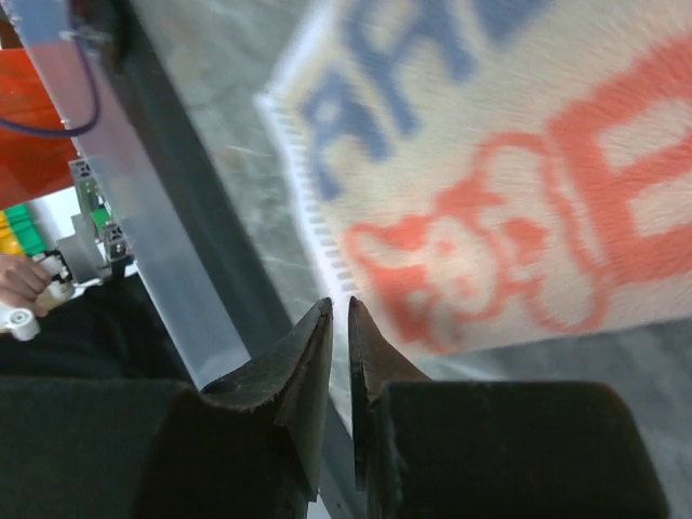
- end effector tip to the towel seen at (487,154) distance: 70 mm
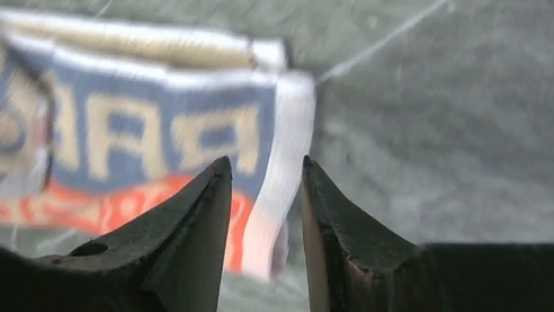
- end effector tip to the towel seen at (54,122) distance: 111 mm
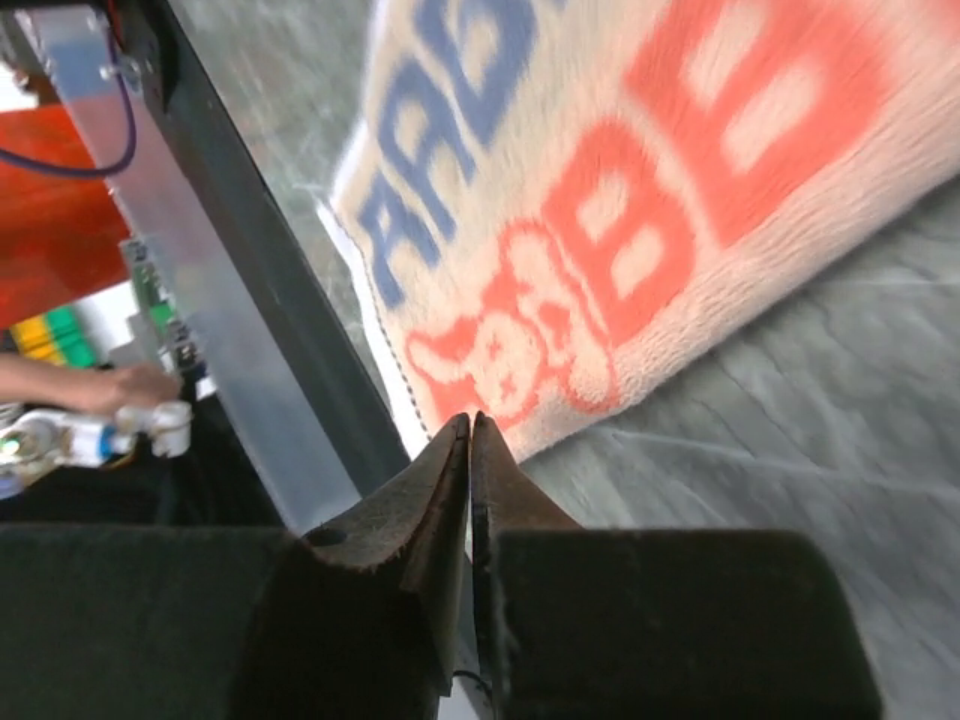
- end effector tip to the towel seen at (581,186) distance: 65 mm
